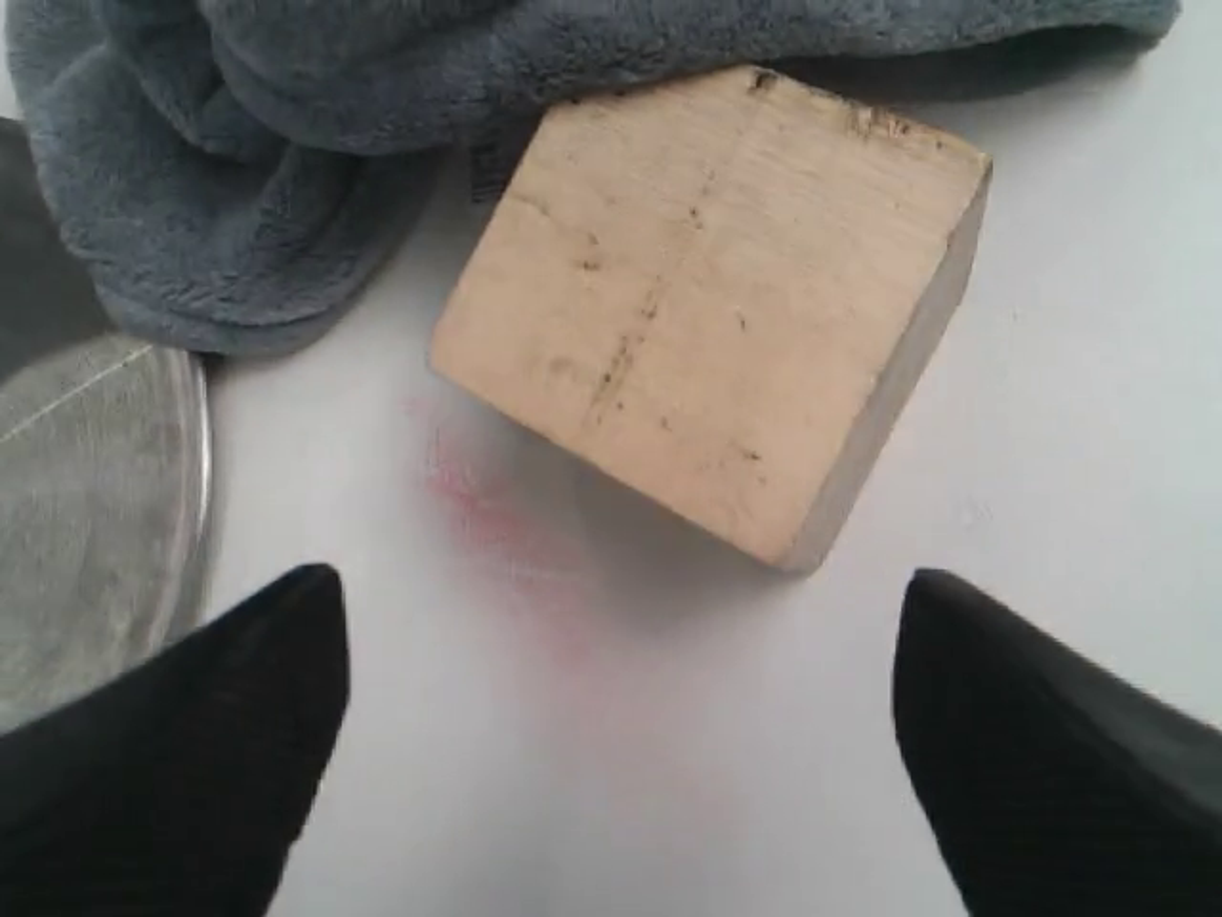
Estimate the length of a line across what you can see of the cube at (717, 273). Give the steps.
Physical size ~ 7.7 cm
Endpoints: (611, 476), (814, 88)
Size in pixels = sqrt((814 - 611)**2 + (476 - 88)**2) = 438 px
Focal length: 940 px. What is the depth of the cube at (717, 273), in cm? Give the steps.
Distance from the camera = focal length * physical size / size in pixels = 940 * 7.7 / 438 = 16.5 cm
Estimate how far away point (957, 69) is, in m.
0.241
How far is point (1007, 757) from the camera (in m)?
0.092
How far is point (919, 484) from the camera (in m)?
0.231
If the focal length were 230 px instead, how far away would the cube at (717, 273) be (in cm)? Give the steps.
Distance from the camera = focal length * physical size / size in pixels = 230 * 7.7 / 438 = 4.0 cm
